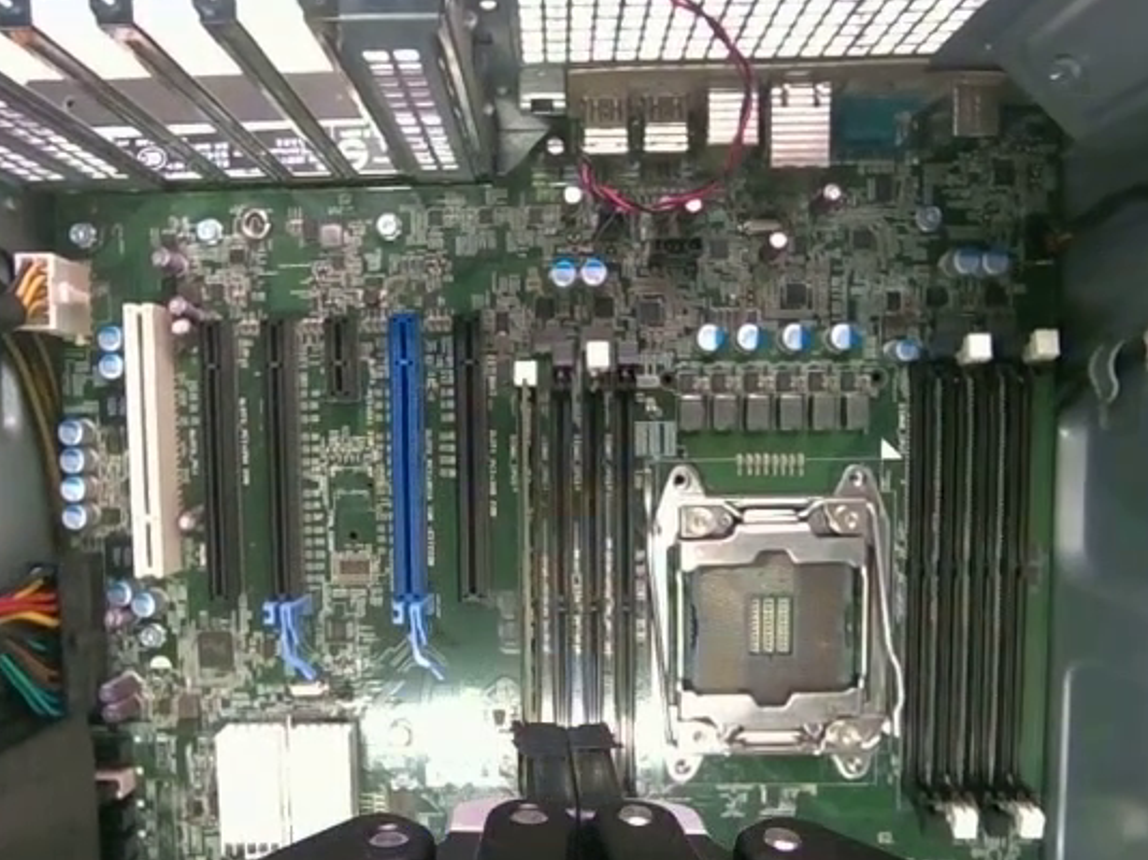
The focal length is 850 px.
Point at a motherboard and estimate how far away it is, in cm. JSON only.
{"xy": [448, 465], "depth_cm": 27.6}
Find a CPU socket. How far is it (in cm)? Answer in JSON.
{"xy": [772, 643], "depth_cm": 27.5}
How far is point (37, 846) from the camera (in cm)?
23.4
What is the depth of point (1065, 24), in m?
0.19
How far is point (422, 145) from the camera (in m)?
0.24
